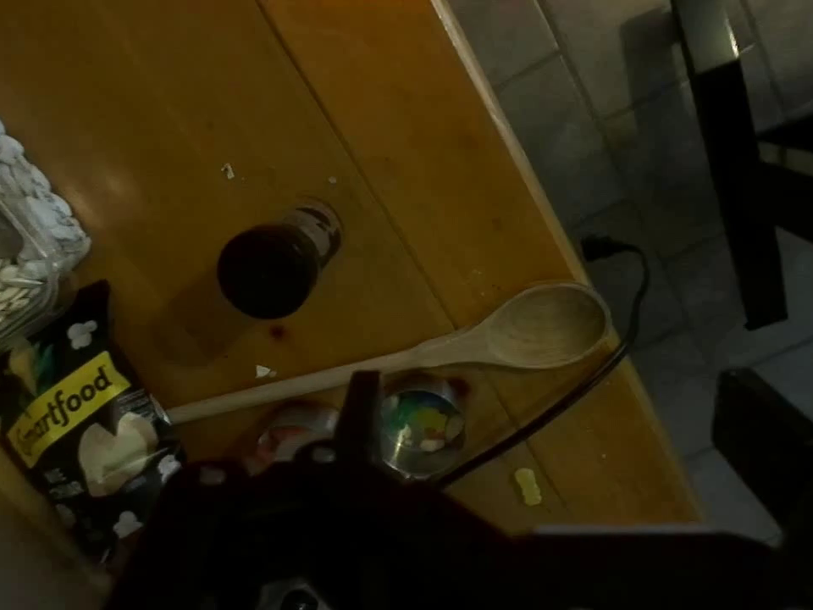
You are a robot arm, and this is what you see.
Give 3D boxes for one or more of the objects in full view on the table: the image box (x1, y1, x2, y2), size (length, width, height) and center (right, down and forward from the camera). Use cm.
1. dark brown bottle: [217, 198, 340, 319], [4.1, 3.9, 10.1], [-5.9, -3.1, 33.1] cm

